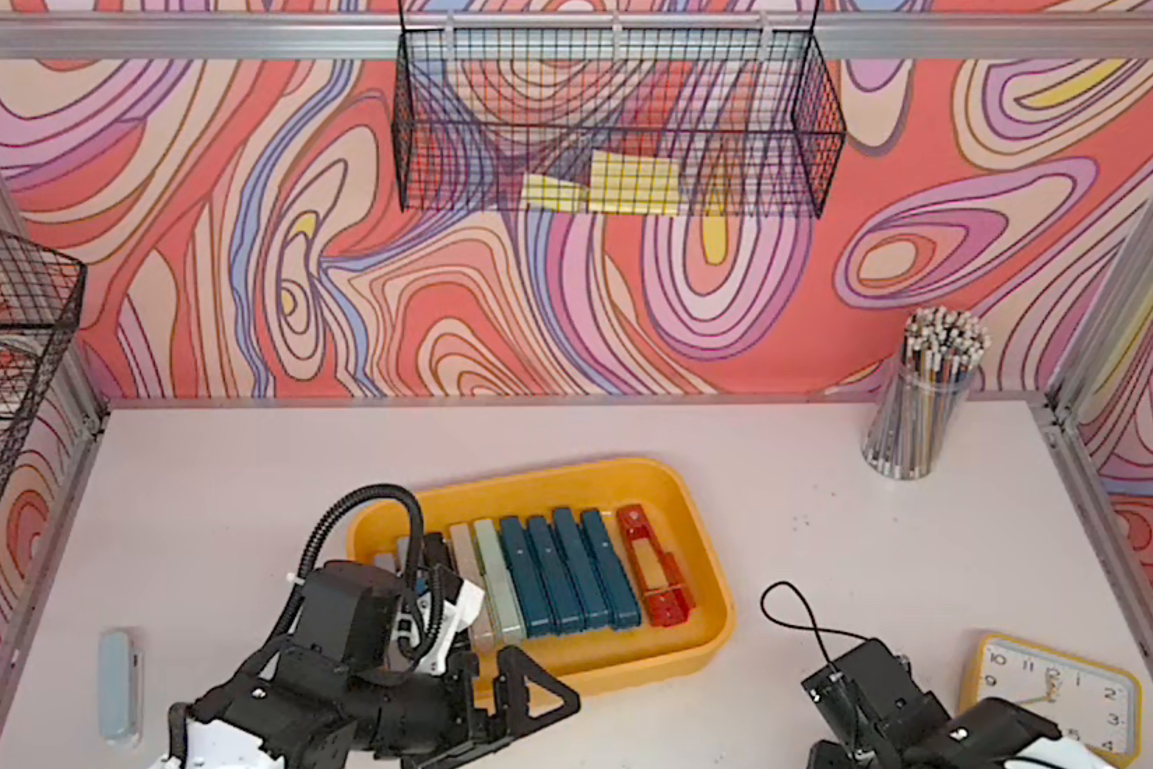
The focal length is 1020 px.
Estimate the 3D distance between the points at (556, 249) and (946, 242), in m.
0.43
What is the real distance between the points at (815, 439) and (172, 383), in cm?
78.6
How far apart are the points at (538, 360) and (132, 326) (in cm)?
47.4
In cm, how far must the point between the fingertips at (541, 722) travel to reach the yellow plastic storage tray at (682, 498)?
34.3
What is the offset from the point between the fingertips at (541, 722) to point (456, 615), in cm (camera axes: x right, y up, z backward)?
-6.5, 8.5, 2.1
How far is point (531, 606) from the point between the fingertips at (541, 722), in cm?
21.4
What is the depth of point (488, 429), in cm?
126.5
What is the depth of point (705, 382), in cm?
126.5
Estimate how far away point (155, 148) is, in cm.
101.5
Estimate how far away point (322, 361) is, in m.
1.23
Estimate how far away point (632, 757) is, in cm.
93.9
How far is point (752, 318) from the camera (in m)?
1.19
